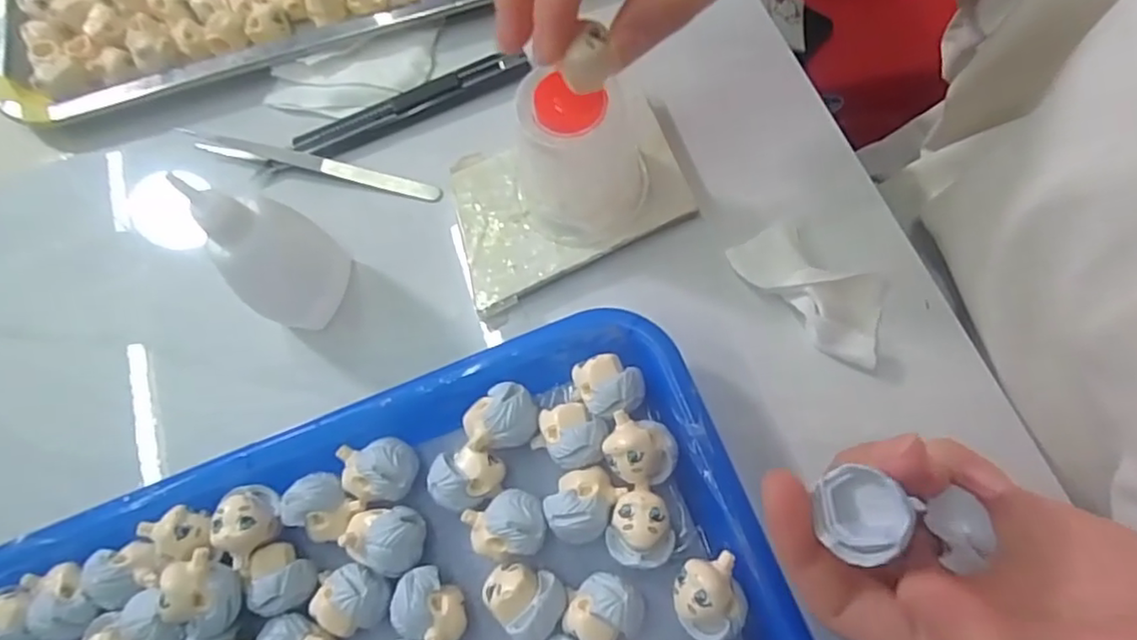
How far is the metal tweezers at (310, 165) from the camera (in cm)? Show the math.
Edge pixels: (177, 130), (442, 195)
Actual span across the view ≈ 13.4 cm
Span in the image = √((442 − 177)² + (195 − 130)²) = 273 px
Focal length ≈ 630 px
Distance from the camera = focal length × actual span / span in the image = 630 × 13.4 / 273 = 30.9 cm
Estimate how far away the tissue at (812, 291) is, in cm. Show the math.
Edge pixels: (725, 250), (877, 335)
Actual span across the view ≈ 7.2 cm
Span in the image = √((877 − 725)² + (335 − 250)²) = 174 px
Distance from the camera = focal length × actual span / span in the image = 630 × 7.2 / 174 = 26.1 cm
